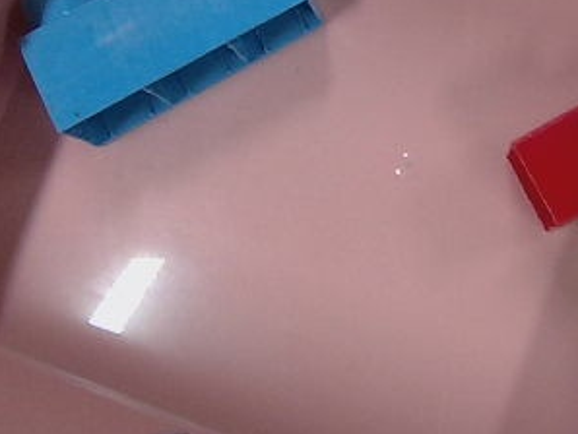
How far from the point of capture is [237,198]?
1.146ft

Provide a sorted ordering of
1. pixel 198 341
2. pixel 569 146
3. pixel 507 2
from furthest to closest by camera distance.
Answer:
pixel 198 341 → pixel 507 2 → pixel 569 146

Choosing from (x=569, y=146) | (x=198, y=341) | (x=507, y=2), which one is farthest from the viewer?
(x=198, y=341)

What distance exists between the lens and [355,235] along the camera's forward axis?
0.344m

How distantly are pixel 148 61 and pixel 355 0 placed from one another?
0.274 ft

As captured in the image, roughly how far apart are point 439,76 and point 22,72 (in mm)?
161

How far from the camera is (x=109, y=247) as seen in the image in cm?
35.7

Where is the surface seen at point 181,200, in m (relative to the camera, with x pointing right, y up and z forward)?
(-0.041, 0.007, 0.352)

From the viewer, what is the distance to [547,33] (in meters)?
0.331

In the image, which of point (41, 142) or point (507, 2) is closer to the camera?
point (507, 2)

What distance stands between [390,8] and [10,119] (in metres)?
0.152

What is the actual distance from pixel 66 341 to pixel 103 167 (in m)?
0.068

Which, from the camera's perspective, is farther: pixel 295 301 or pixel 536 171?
pixel 295 301

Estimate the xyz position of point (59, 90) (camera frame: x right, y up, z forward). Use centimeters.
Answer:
(-7.8, 4.4, 31.8)

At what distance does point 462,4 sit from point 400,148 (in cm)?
6.0

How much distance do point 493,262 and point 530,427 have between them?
0.206 feet

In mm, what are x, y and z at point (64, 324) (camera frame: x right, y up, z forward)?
(-84, -40, 361)

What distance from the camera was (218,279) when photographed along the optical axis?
35.2 centimetres

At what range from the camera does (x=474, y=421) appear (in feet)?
1.120

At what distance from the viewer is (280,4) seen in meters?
0.304

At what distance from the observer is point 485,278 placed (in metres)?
0.337

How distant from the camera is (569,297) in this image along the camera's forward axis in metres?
0.333

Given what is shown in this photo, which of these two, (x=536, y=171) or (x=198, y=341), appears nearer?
(x=536, y=171)
